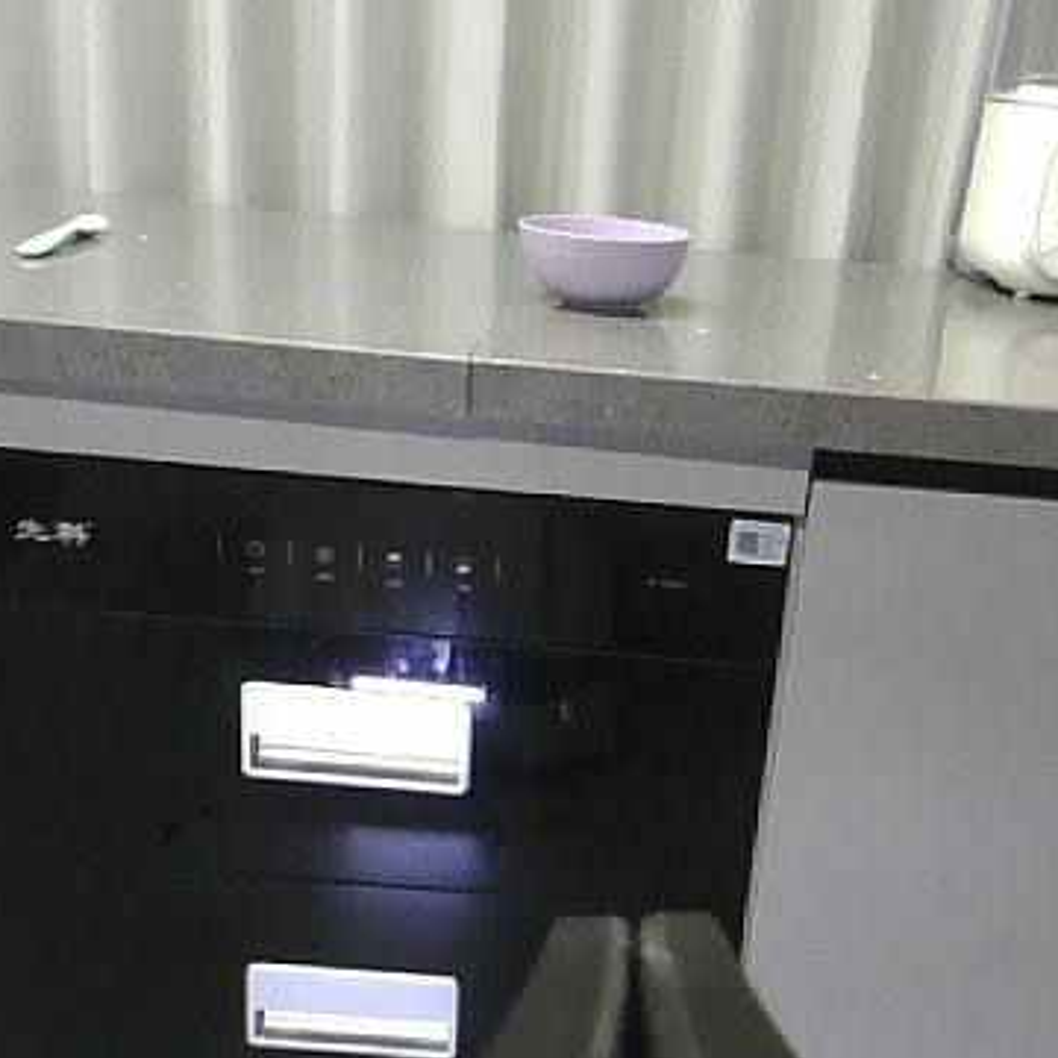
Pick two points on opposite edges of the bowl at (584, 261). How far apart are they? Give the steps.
True size ≈ 11.8 cm
Edge pixels: (527, 261), (683, 261)
Size in pixels = 683 - 527 = 156 px
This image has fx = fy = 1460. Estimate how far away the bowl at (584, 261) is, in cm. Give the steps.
Distance = focal length × true size / size in pixels = 1460 × 11.8 / 156 = 110.4 cm
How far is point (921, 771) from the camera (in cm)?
104.9
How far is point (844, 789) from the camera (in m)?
1.06
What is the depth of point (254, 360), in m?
0.94
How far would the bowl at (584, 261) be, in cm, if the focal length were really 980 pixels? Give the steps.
Distance = focal length × true size / size in pixels = 980 × 11.8 / 156 = 74.1 cm
